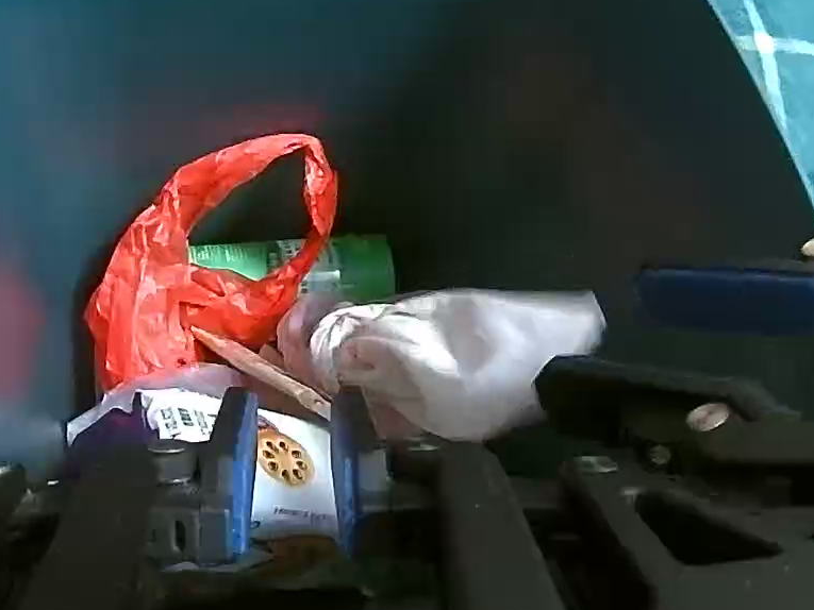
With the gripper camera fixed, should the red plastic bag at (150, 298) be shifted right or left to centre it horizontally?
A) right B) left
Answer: A)
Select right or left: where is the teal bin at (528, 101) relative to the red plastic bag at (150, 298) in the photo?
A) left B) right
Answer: B)
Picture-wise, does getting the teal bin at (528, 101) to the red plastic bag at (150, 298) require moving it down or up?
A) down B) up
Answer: A)
